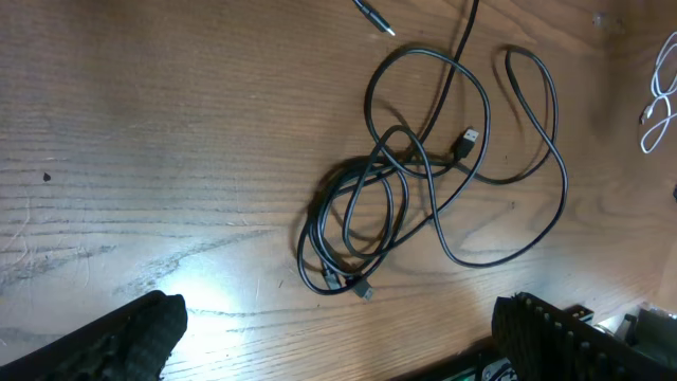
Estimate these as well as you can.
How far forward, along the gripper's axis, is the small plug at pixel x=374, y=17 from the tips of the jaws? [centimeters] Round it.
22 centimeters.
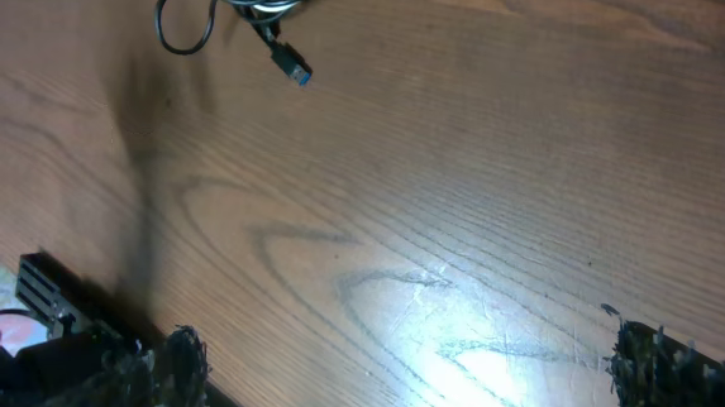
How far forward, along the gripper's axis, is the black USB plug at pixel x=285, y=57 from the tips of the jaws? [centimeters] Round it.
28 centimeters.
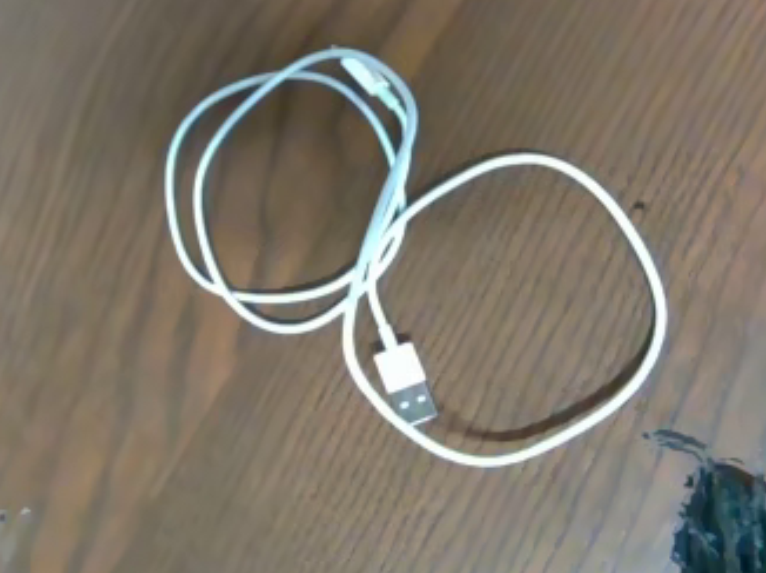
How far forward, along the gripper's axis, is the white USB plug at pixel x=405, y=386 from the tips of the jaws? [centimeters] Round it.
15 centimeters.
